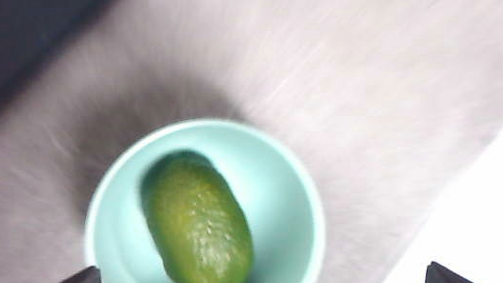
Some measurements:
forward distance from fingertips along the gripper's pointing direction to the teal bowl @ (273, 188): 13 cm
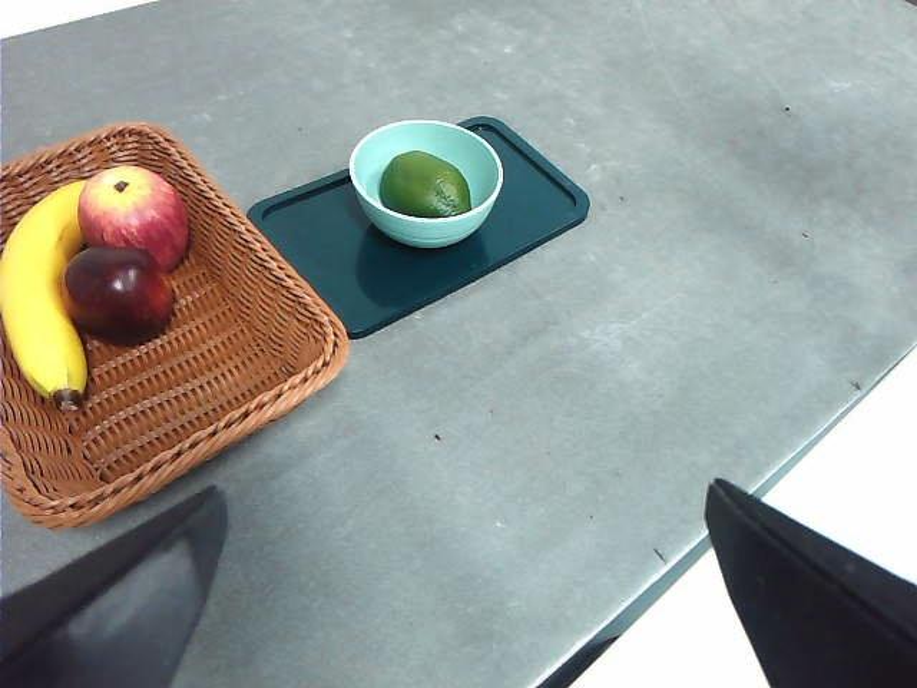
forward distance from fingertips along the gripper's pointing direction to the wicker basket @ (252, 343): 33 cm
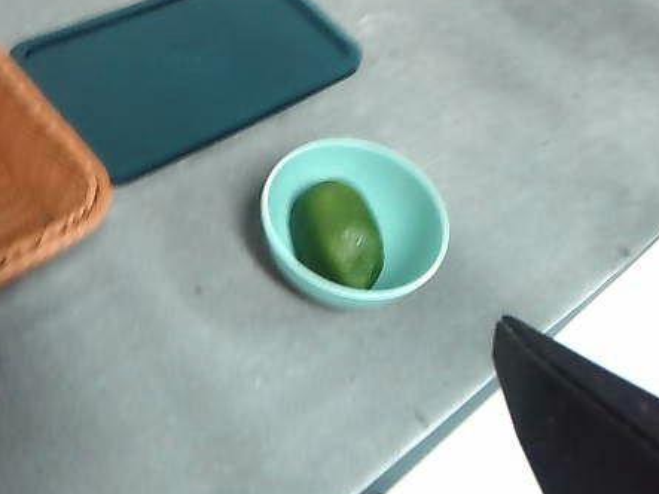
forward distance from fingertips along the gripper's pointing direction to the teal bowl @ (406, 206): 33 cm
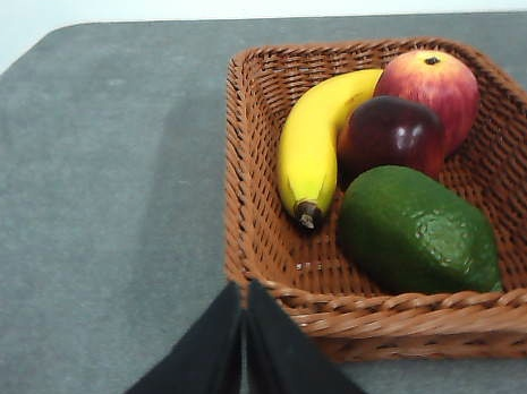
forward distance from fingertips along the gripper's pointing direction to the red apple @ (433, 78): 23 cm
